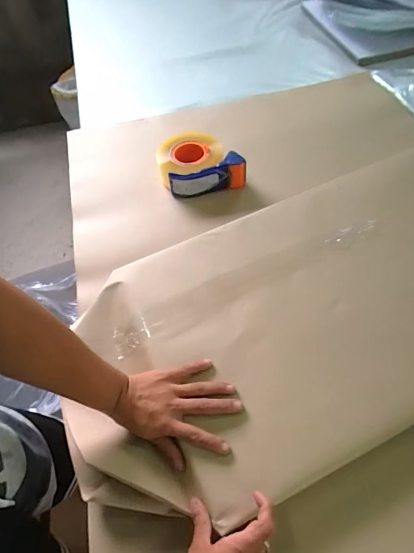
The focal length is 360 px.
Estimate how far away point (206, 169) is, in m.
0.683
